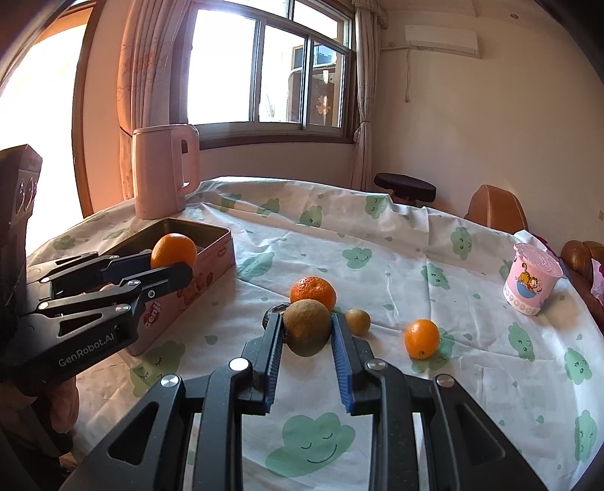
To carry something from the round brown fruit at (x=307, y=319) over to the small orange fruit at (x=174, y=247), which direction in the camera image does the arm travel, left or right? left
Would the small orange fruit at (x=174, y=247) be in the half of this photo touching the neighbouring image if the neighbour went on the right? no
